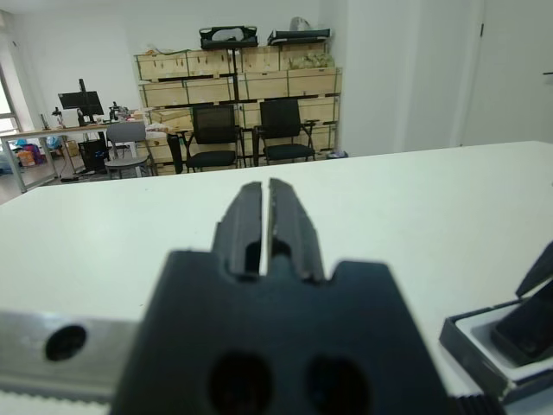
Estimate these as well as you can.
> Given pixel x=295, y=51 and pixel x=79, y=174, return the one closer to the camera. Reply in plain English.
Pixel x=295, y=51 is closer to the camera.
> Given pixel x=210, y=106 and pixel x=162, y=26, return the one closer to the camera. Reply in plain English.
Pixel x=210, y=106 is closer to the camera.
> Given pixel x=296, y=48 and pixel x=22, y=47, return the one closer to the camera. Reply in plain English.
Pixel x=296, y=48 is closer to the camera.
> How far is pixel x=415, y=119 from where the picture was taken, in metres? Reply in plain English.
That's 2.3 m.
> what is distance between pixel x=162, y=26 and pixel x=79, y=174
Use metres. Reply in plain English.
I'd say 2.1 m.
